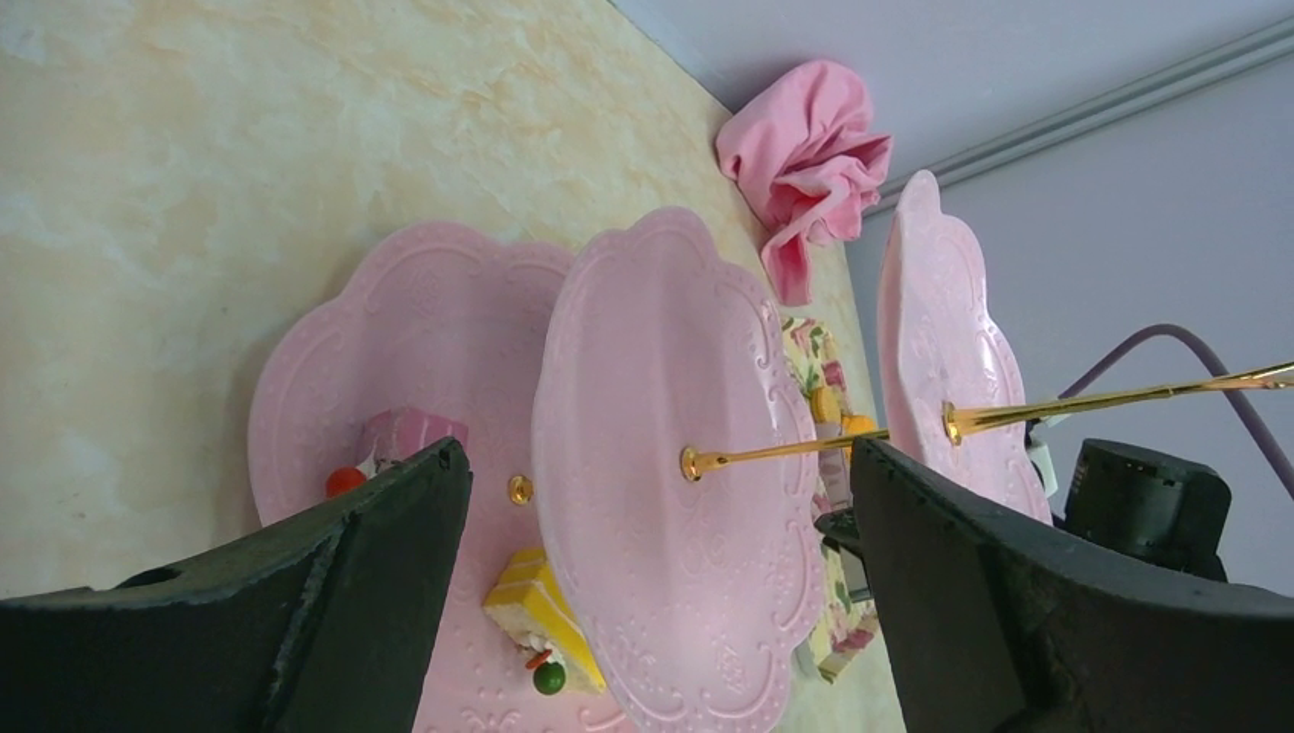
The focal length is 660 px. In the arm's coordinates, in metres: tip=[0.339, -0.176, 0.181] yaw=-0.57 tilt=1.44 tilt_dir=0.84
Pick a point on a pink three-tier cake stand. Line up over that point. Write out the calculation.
Pink three-tier cake stand: at (672, 382)
Going straight down, the gripper lands at: (313, 554)
Gap right in the image: about 0.081 m
Gap up in the image: about 0.068 m
Image right, in the arm's axes = (cos(yaw), sin(yaw)) = (cos(-0.57), sin(-0.57)) = (0.842, -0.540)
Image up, in the arm's axes = (-sin(yaw), cos(yaw)) = (0.540, 0.842)
Move = gap right * image right + gap up * image up = 0.081 * (0.842, -0.540) + 0.068 * (0.540, 0.842) = (0.105, 0.014) m
New position = tip + move = (0.339, -0.176) + (0.105, 0.014) = (0.444, -0.162) m
Distance to move = sqrt(0.105^2 + 0.014^2) = 0.106 m
Lined up to begin with (within 0.02 m)? 0.106 >= 0.02, so no
